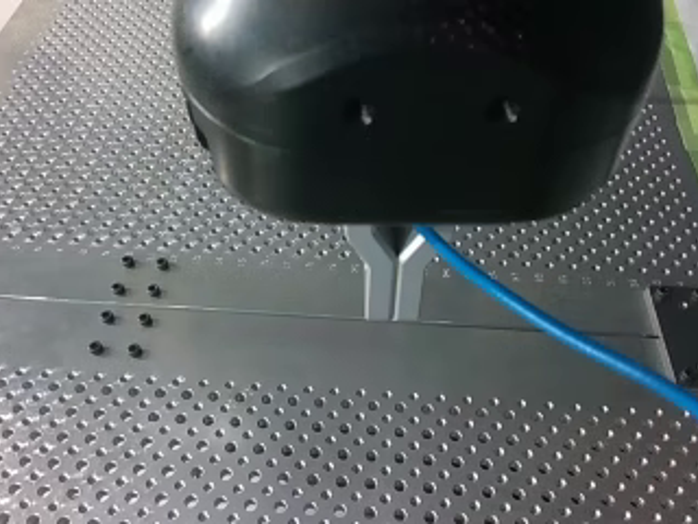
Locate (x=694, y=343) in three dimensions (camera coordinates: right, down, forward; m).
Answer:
(0.274, 0.065, 0.529)

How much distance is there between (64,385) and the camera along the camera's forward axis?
19.47 inches

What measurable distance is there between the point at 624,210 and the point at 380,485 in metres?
0.361

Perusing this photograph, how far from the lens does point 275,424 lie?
0.477 metres

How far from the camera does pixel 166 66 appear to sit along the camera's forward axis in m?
0.775

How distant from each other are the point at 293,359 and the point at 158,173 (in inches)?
10.18

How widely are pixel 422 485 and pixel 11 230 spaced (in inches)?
16.74

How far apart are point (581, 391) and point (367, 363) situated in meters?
0.163

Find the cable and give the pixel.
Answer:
[570,337]

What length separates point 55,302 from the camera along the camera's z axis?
21.50 inches

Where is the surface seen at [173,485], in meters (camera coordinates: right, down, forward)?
(-0.119, 0.152, 0.445)

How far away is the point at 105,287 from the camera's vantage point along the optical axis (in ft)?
1.831

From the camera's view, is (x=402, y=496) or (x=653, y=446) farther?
(x=653, y=446)

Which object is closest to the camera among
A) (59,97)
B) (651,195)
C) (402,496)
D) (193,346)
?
(402,496)

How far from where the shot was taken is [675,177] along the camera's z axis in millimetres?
664

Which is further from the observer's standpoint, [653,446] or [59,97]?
[59,97]

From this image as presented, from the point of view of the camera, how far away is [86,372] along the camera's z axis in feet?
1.649

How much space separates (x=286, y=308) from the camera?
0.547m
